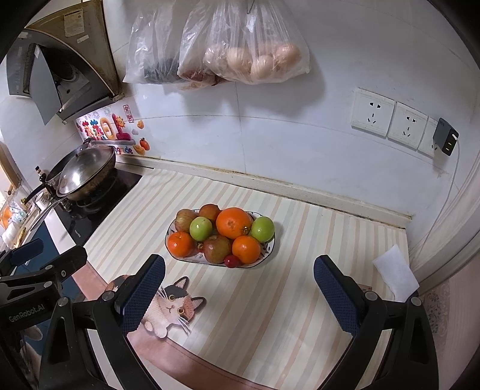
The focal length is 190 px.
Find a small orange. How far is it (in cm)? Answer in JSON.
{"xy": [245, 247], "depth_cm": 37.8}
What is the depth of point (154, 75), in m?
0.284
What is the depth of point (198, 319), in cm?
33.5
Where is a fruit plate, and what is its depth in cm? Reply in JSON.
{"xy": [267, 248], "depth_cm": 41.6}
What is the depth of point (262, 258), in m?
0.397
